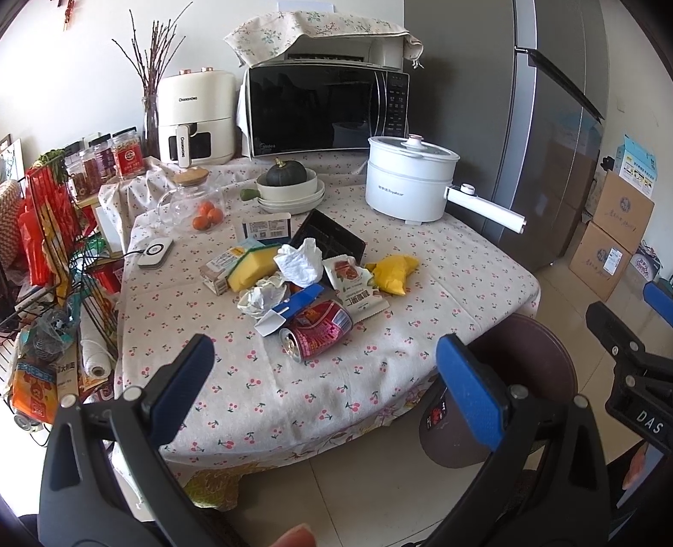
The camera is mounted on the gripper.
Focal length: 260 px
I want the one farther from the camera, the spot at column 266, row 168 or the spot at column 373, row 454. That would be the spot at column 266, row 168.
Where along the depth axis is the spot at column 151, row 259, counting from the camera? Estimated at 43.0 cm.
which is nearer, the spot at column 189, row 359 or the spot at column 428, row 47 The spot at column 189, row 359 is closer to the camera.
